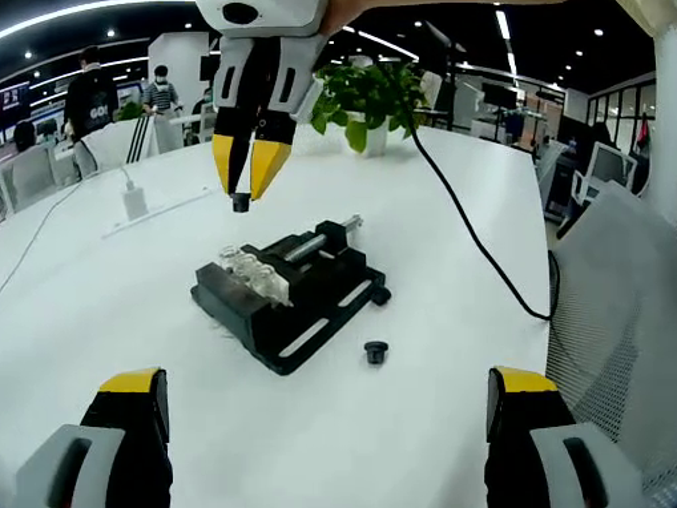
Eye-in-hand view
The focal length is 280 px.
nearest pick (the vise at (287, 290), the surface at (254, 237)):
The vise at (287, 290)
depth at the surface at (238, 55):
16 cm
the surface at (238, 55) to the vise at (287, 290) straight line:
19 cm
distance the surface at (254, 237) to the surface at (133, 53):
645 cm
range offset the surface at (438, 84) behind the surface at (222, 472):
149 cm
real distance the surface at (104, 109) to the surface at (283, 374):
265 cm
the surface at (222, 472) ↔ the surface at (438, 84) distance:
212 cm
